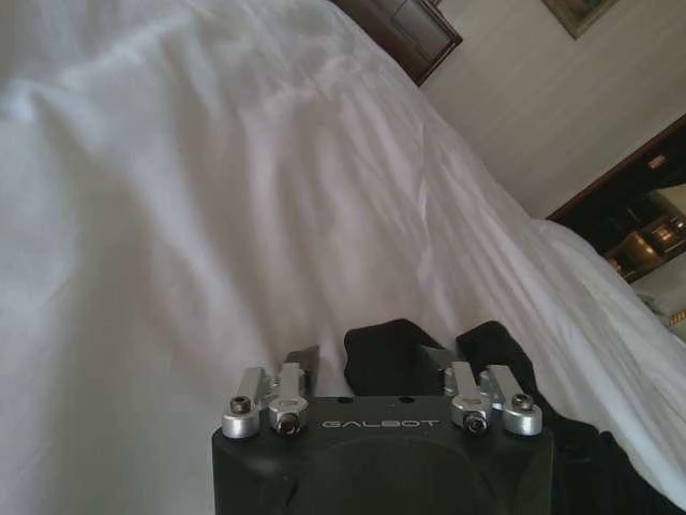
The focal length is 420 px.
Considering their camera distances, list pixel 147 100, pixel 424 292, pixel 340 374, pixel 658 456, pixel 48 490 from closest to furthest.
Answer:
pixel 48 490, pixel 340 374, pixel 147 100, pixel 424 292, pixel 658 456

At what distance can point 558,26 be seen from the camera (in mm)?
2830

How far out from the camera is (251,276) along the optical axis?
224mm

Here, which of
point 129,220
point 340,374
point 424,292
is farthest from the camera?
point 424,292

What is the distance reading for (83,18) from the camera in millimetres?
273

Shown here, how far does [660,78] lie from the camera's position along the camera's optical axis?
2919 millimetres

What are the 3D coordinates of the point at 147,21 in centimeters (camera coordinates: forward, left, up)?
(32.4, 15.4, 18.7)

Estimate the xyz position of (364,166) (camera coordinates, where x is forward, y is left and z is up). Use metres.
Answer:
(0.476, -0.022, 0.108)

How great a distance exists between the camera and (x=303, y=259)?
10.83 inches

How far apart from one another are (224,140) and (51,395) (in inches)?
8.22

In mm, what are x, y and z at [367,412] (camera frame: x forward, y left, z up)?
(137, -7, -48)

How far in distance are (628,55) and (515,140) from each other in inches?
34.36

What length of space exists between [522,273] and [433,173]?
0.703 feet

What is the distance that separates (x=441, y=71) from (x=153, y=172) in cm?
322.9

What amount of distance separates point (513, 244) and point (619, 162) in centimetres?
316.4

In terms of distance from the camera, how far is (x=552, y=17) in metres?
2.809

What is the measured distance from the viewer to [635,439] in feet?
1.792

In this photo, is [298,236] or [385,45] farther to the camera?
[385,45]

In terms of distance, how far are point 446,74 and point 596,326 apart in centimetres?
273.9

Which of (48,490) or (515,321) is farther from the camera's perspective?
(515,321)

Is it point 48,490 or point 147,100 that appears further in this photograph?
point 147,100

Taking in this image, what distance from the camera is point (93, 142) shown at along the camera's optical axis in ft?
0.659

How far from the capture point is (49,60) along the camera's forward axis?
223mm
